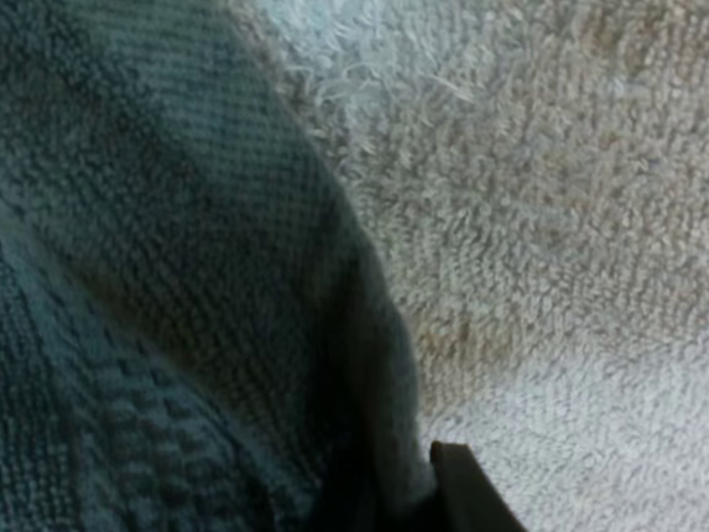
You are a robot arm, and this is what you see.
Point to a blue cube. I can't tell, because I don't see any blue cube.
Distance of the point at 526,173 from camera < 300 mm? Yes.
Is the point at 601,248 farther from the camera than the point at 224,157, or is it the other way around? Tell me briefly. The point at 601,248 is further.
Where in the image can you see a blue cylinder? I can't see the blue cylinder here.
